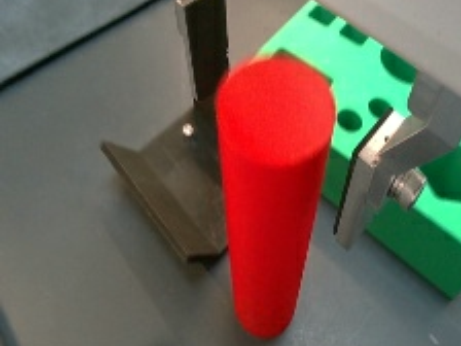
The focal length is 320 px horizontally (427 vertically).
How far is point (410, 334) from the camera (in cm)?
24.3
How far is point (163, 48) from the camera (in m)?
0.393
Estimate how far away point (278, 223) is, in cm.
14.6
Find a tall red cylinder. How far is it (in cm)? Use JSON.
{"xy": [274, 116], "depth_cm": 13.0}
